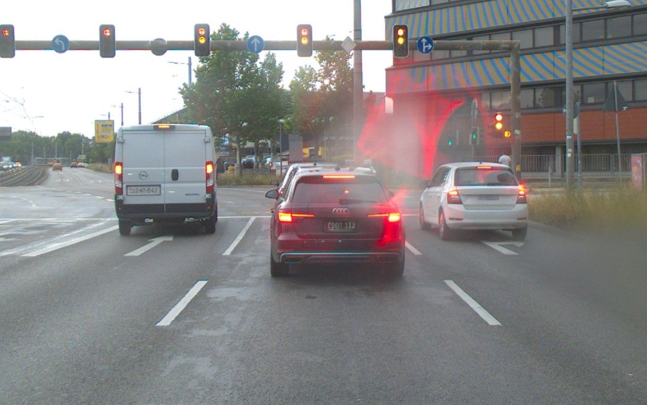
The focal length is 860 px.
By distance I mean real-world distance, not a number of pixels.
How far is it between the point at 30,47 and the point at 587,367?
25.7m

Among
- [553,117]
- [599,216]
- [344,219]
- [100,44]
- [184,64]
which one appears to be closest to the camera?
[344,219]

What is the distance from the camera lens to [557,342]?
7.38m

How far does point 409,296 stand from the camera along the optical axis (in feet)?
32.6

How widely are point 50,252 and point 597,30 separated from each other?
183ft

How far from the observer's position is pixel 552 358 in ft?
22.4

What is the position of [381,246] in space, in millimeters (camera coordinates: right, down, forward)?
(716, 521, 10658)

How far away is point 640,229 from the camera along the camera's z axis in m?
14.6

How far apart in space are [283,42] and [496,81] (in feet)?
114

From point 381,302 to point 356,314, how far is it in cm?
76

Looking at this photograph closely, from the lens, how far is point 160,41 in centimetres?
2884

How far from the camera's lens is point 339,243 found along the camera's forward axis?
34.9ft

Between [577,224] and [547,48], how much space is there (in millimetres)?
42889

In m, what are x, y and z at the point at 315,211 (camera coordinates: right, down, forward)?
(-0.10, 0.10, 10.62)

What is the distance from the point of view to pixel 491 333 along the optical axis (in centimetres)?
761

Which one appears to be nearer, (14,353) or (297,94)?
(14,353)

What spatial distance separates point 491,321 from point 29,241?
11.3 metres

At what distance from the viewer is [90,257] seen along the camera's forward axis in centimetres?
1357

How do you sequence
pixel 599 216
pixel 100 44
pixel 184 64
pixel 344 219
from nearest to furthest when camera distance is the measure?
pixel 344 219
pixel 599 216
pixel 100 44
pixel 184 64

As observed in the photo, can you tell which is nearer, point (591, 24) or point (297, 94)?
point (297, 94)

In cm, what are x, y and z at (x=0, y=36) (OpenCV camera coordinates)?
(-1061, -520, 2834)

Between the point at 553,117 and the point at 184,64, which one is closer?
the point at 553,117

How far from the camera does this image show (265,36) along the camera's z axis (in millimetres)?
28873
